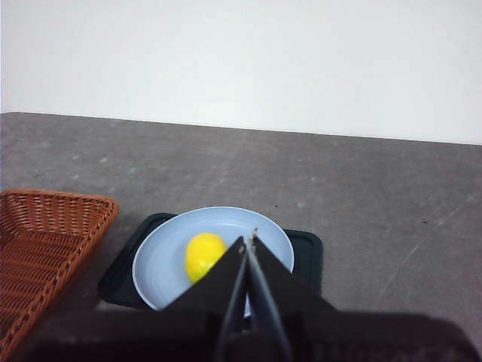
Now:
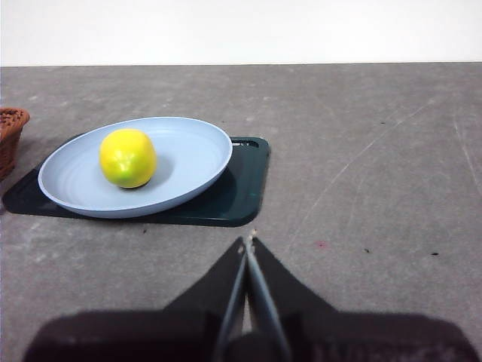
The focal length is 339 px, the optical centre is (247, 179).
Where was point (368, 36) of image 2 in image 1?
[410, 117]
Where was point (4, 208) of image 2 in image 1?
[99, 296]
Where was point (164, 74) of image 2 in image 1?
[217, 139]
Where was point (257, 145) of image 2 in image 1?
[311, 243]
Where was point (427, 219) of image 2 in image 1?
hidden
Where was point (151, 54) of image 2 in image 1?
[205, 117]
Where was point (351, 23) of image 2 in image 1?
[394, 105]
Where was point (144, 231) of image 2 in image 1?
hidden
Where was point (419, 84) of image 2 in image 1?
[457, 174]
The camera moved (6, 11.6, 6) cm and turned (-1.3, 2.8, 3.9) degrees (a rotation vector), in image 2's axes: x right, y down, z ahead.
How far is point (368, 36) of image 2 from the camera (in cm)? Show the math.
Same point in image 1: (410, 117)
Lens distortion: small
Corrected for the turn = (410, 117) rotated by (1.3, -2.8, -3.9) degrees = (386, 100)
Parallax in y = 100 − 36 = 64 px
Pixels from centre = 100 − 179 = -79 px
Depth = (focal length × move down − pixels from centre × move ahead) ÷ parallax = (339 × 11.6 − (-79) × 6) ÷ 64 = (3932.4 − (-474)) ÷ 64 = 4406.4 ÷ 64 = 68.8 cm
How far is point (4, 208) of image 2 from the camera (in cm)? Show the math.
Same point in image 1: (99, 296)
Lens distortion: small
Corrected for the turn = (99, 296) rotated by (1.3, -2.8, -3.9) degrees = (88, 300)
Parallax in y = 300 − 208 = 92 px
Pixels from centre = 300 − 179 = 121 px
Depth = (focal length × move down − pixels from centre × move ahead) ÷ parallax = (339 × 11.6 − 121 × 6) ÷ 92 = (3932.4 − 726) ÷ 92 = 3206.4 ÷ 92 = 34.9 cm
